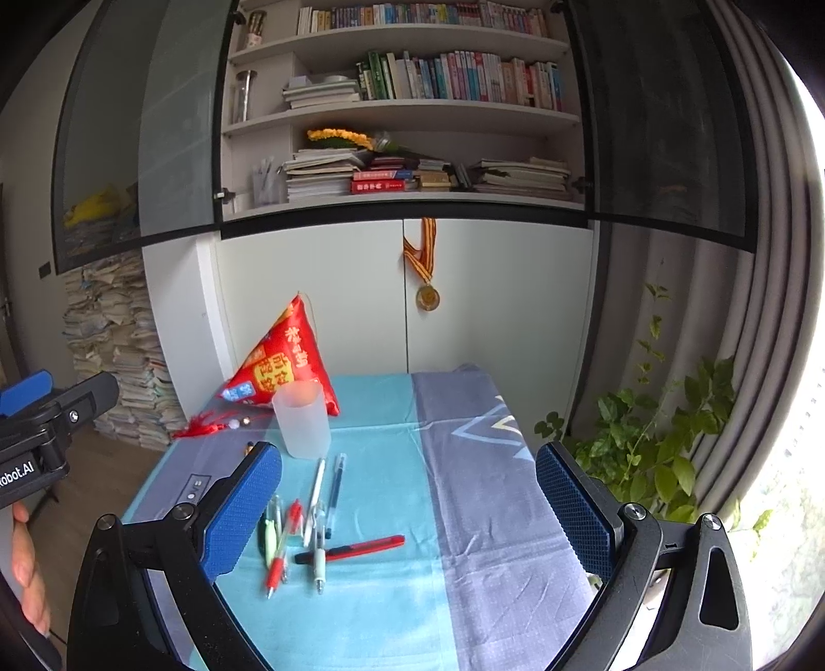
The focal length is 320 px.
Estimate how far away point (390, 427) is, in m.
0.49
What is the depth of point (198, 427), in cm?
46.8
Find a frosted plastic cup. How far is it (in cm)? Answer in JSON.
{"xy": [302, 418], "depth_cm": 39.2}
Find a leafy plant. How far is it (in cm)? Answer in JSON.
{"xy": [643, 462], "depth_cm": 46.7}
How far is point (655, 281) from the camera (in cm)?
57.4
